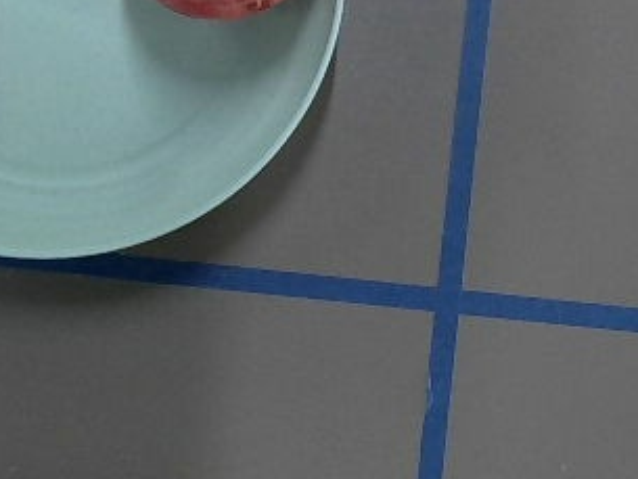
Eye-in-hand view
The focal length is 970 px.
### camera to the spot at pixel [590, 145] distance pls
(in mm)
About 405 mm.

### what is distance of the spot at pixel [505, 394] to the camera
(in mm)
About 394 mm.

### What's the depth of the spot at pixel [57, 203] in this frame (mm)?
About 384 mm.

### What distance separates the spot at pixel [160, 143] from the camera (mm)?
About 391 mm.

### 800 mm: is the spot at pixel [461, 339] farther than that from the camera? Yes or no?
No.

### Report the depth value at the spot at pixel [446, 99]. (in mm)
About 404 mm.

